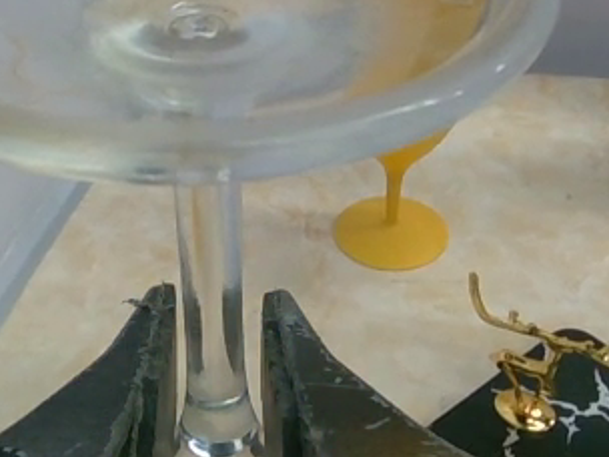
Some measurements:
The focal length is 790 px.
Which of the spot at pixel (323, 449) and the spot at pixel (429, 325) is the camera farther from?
The spot at pixel (429, 325), I'd say.

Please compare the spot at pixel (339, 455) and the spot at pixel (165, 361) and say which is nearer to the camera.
The spot at pixel (339, 455) is closer to the camera.

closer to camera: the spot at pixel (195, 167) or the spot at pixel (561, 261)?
The spot at pixel (195, 167), by the look of it.

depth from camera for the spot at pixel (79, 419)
0.085 meters from the camera.

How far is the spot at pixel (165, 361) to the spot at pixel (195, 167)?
It comes to 0.029 meters.

